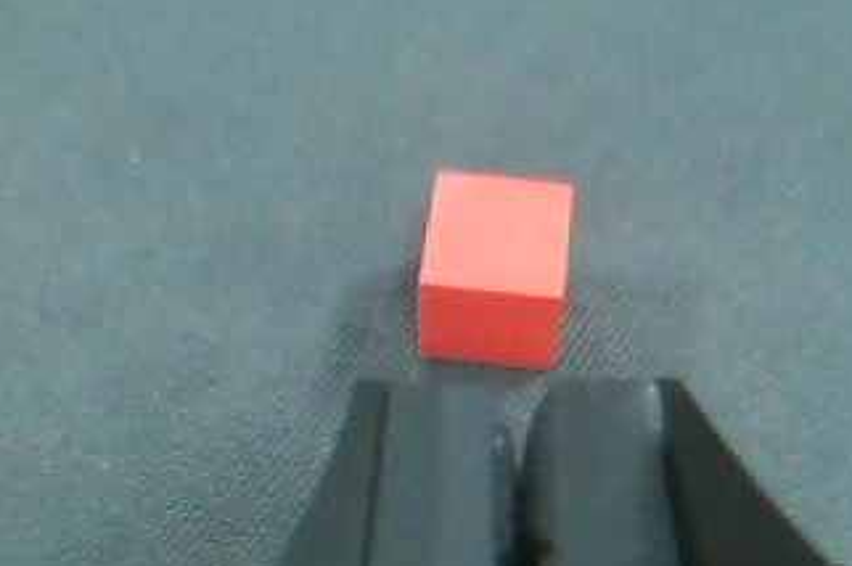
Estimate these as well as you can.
- the block measured width: 3.4cm
- distance camera to the block: 30.3cm
